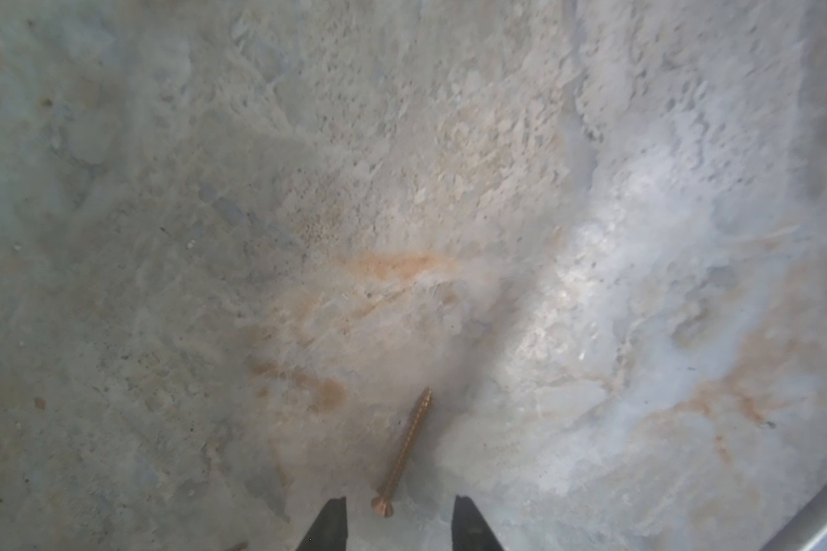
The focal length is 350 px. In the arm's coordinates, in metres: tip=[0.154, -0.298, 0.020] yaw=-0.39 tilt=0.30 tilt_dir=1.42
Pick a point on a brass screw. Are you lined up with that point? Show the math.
Brass screw: at (383, 502)
Where the gripper would land: (400, 480)
Gap right in the picture ~ -0.005 m
Gap up in the picture ~ -0.007 m
Picture right, in the arm's axes = (cos(yaw), sin(yaw)) = (cos(-0.39), sin(-0.39)) = (0.925, -0.380)
Picture up, in the arm's axes = (-sin(yaw), cos(yaw)) = (0.380, 0.925)
Move = gap right * picture right + gap up * picture up = -0.005 * (0.925, -0.380) + (-0.007) * (0.380, 0.925) = (-0.007, -0.005) m
Goal = tip + move = (0.154, -0.298) + (-0.007, -0.005) = (0.147, -0.303) m
Length of the move = sqrt((-0.007)**2 + (-0.005)**2) = 0.009 m
Lined up (within 0.02 m)? 0.009 < 0.02, so yes
